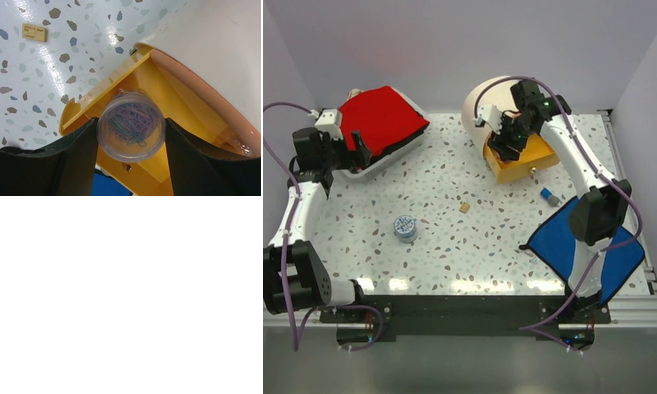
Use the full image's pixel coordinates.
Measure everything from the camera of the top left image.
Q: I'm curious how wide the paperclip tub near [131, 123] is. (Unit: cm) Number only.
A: 5.7
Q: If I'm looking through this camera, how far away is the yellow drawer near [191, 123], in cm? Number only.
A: 25.8
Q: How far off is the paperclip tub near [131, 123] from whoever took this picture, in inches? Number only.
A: 5.3
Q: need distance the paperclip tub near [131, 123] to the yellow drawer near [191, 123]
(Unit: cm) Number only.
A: 15.7
